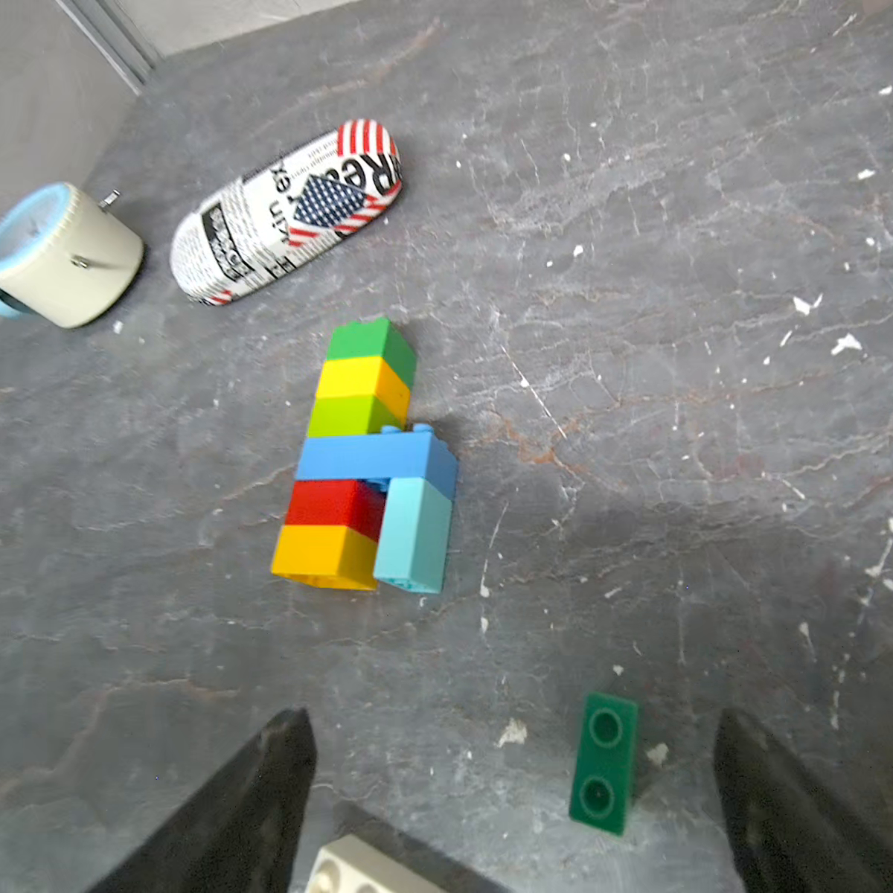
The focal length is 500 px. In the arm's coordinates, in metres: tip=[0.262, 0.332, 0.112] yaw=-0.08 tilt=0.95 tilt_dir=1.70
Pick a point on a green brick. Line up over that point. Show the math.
Green brick: pixel (601, 760)
Spot straight below the gripper: (581, 726)
Offset right in the image ≈ 0.006 m
Offset up in the image ≈ -0.008 m
Image right, in the arm's axes = (cos(yaw), sin(yaw)) = (cos(-0.08), sin(-0.08)) = (0.997, -0.080)
Image up, in the arm's axes = (-sin(yaw), cos(yaw)) = (0.080, 0.997)
Move = offset right · image right + offset up · image up = 0.006 · (0.997, -0.080) + (-0.008) · (0.080, 0.997) = (0.005, -0.008) m
Goal = tip + move = (0.262, 0.332) + (0.005, -0.008) = (0.267, 0.324) m
Distance to move = √(0.005² + (-0.008)²) = 0.009 m
Lined up to begin with (within 0.02 m)? 0.009 < 0.02, so yes
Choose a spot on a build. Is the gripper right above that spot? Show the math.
Build: pixel (367, 463)
Spot straight below the gripper: (581, 726)
Offset right in the image ≈ -0.087 m
Offset up in the image ≈ 0.091 m
Image right, in the arm's axes = (cos(yaw), sin(yaw)) = (cos(-0.08), sin(-0.08)) = (0.997, -0.080)
Image up, in the arm's axes = (-sin(yaw), cos(yaw)) = (0.080, 0.997)
Move = offset right · image right + offset up · image up = -0.087 · (0.997, -0.080) + 0.091 · (0.080, 0.997) = (-0.079, 0.098) m
Goal = tip + move = (0.262, 0.332) + (-0.079, 0.098) = (0.183, 0.430) m
Distance to move = √((-0.079)² + 0.098²) = 0.126 m
Lined up (within 0.02 m)? 0.126 ≥ 0.02, so no
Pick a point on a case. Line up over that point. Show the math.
Case: pixel (288, 213)
Spot straight below the gripper: (581, 726)
Offset right in the image ≈ -0.160 m
Offset up in the image ≈ 0.249 m
Image right, in the arm's axes = (cos(yaw), sin(yaw)) = (cos(-0.08), sin(-0.08)) = (0.997, -0.080)
Image up, in the arm's axes = (-sin(yaw), cos(yaw)) = (0.080, 0.997)
Move = offset right · image right + offset up · image up = -0.160 · (0.997, -0.080) + 0.249 · (0.080, 0.997) = (-0.140, 0.261) m
Goal = tip + move = (0.262, 0.332) + (-0.140, 0.261) = (0.122, 0.593) m
Distance to move = √((-0.140)² + 0.261²) = 0.296 m
Lined up to begin with (within 0.02 m)? 0.296 ≥ 0.02, so no
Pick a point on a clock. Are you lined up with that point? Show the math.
Clock: pixel (59, 254)
Spot straight below the gripper: (581, 726)
Offset right in the image ≈ -0.324 m
Offset up in the image ≈ 0.250 m
Image right, in the arm's axes = (cos(yaw), sin(yaw)) = (cos(-0.08), sin(-0.08)) = (0.997, -0.080)
Image up, in the arm's axes = (-sin(yaw), cos(yaw)) = (0.080, 0.997)
Move = offset right · image right + offset up · image up = -0.324 · (0.997, -0.080) + 0.250 · (0.080, 0.997) = (-0.303, 0.275) m
Goal = tip + move = (0.262, 0.332) + (-0.303, 0.275) = (-0.041, 0.607) m
Distance to move = √((-0.303)² + 0.275²) = 0.409 m
Lined up (within 0.02 m)? 0.409 ≥ 0.02, so no
